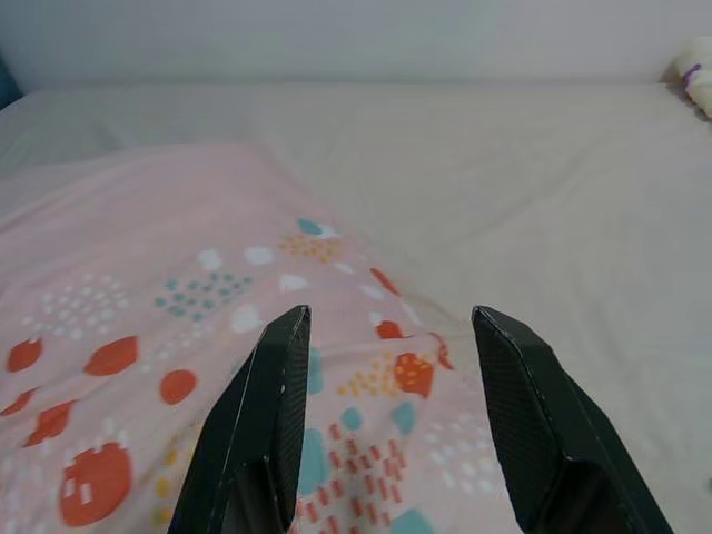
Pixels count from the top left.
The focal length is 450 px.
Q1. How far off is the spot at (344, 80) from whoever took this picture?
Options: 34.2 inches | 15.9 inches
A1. 34.2 inches

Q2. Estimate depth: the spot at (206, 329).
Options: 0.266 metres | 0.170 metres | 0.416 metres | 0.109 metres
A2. 0.266 metres

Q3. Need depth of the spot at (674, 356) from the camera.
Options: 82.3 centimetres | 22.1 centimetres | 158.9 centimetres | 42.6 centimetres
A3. 42.6 centimetres

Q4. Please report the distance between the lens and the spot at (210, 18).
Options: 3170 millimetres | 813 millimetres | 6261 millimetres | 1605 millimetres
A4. 813 millimetres

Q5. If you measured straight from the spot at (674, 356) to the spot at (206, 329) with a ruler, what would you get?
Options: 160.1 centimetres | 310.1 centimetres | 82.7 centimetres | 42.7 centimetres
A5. 42.7 centimetres

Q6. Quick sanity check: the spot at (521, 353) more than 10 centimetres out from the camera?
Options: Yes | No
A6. No

